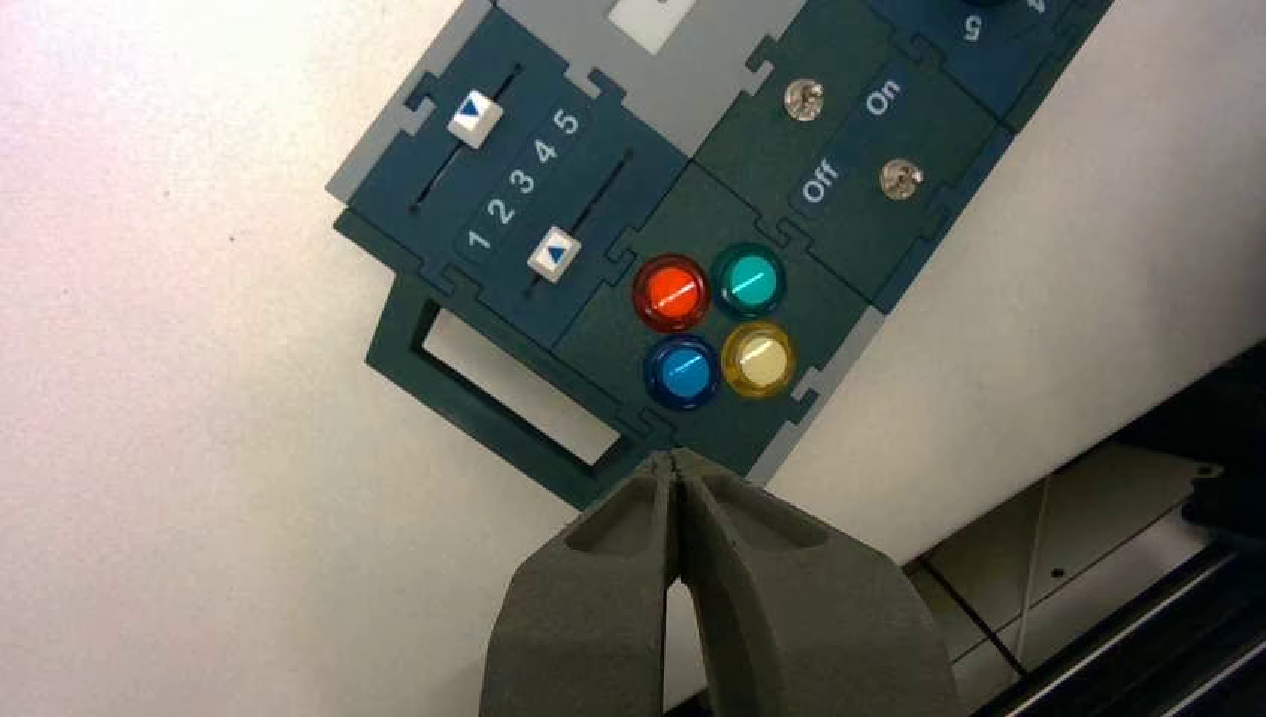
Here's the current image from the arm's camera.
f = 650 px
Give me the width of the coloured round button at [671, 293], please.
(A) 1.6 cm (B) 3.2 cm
(B) 3.2 cm

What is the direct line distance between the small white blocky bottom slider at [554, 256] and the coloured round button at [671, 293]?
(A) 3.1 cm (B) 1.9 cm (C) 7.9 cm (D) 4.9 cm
(D) 4.9 cm

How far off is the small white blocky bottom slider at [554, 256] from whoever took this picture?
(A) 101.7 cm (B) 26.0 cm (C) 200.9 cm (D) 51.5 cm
(B) 26.0 cm

